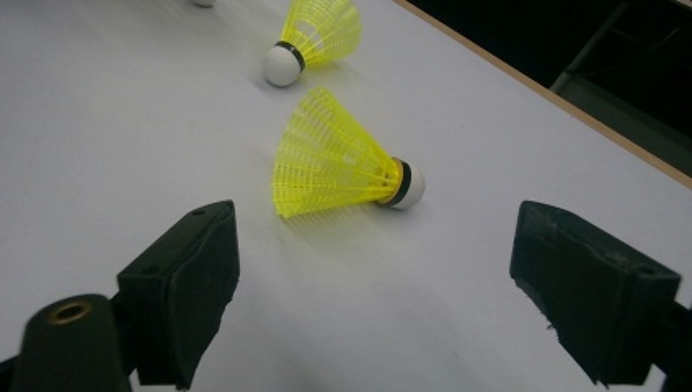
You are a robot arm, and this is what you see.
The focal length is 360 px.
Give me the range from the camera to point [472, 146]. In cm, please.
28.2 centimeters
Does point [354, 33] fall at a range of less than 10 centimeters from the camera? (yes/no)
No
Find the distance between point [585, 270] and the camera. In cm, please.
7.3 centimeters
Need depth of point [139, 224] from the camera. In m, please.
0.157 meters
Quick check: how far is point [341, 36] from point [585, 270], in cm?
24.6 centimeters
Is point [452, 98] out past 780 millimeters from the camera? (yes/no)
No
